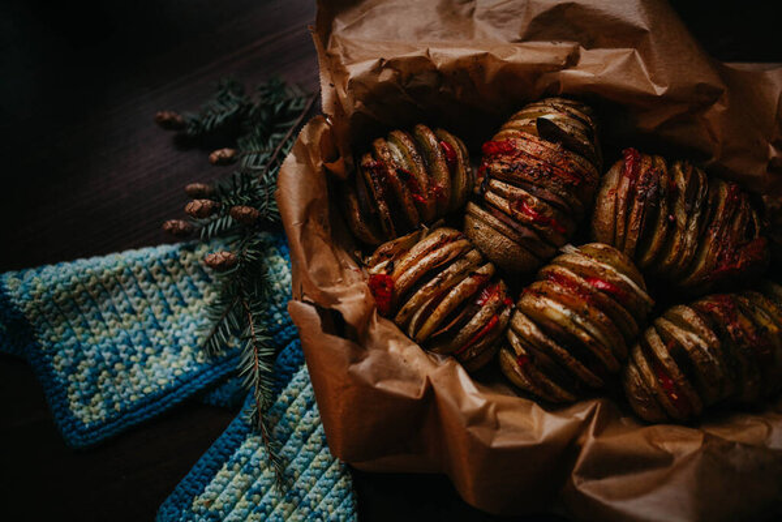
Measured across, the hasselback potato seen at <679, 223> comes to 5.6 centimeters.
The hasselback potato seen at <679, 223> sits 32.1 centimeters from the camera.
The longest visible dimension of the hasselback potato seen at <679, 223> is 9.0 centimeters.
